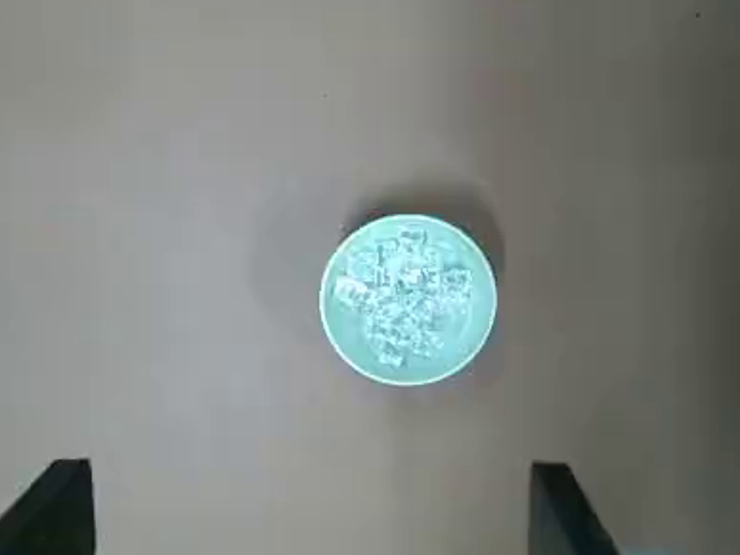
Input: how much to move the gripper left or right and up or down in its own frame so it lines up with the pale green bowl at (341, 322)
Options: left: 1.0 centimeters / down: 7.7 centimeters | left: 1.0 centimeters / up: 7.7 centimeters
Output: left: 1.0 centimeters / down: 7.7 centimeters
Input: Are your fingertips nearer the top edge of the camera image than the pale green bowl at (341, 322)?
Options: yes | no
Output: no
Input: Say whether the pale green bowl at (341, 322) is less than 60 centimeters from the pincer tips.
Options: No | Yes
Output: Yes
